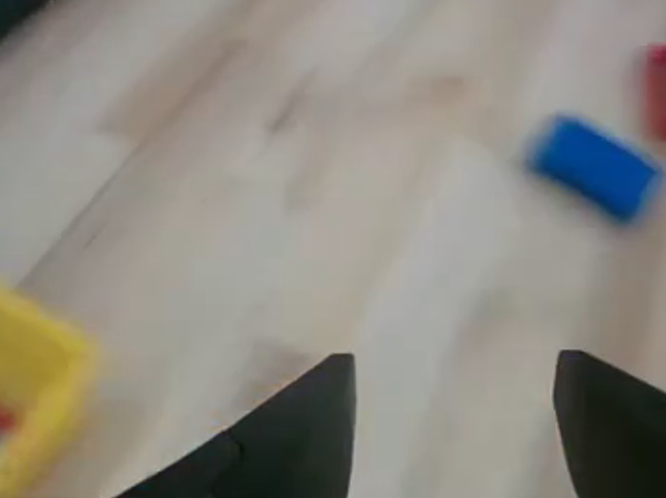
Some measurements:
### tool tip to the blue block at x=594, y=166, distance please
around 9.3 in

